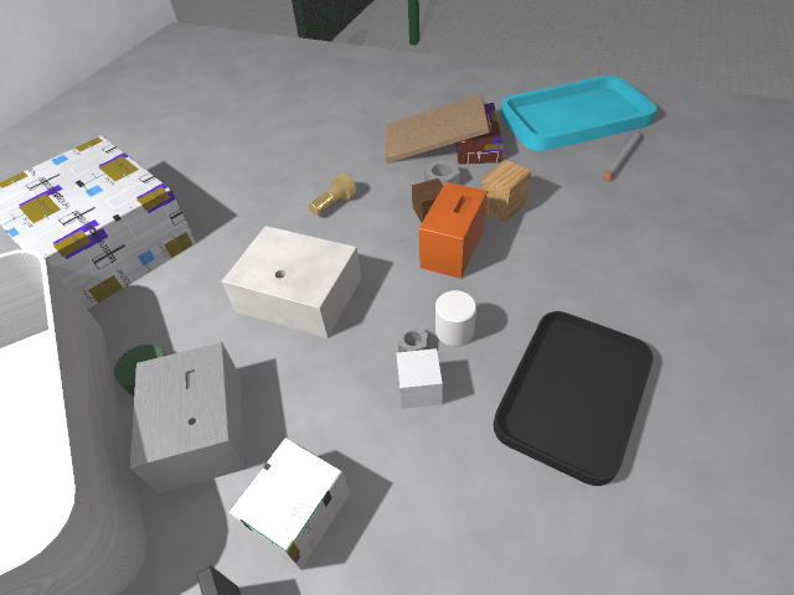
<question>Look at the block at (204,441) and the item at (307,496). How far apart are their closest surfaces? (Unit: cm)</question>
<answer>3.1 cm</answer>
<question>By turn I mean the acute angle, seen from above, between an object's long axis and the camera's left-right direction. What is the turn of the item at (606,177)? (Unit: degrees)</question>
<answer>54°</answer>
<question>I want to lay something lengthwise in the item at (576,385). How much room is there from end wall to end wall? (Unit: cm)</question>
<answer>13.9 cm</answer>
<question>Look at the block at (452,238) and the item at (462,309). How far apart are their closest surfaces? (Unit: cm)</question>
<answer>4.9 cm</answer>
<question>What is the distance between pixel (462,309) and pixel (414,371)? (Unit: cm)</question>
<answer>7.4 cm</answer>
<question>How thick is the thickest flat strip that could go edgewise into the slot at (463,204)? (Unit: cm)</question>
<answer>1.2 cm</answer>
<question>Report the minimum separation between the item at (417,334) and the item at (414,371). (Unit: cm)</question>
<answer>1.3 cm</answer>
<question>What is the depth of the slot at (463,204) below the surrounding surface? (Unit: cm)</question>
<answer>0.6 cm</answer>
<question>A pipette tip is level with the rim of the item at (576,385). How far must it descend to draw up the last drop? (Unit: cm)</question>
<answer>1.1 cm</answer>
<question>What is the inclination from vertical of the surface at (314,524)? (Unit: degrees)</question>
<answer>1°</answer>
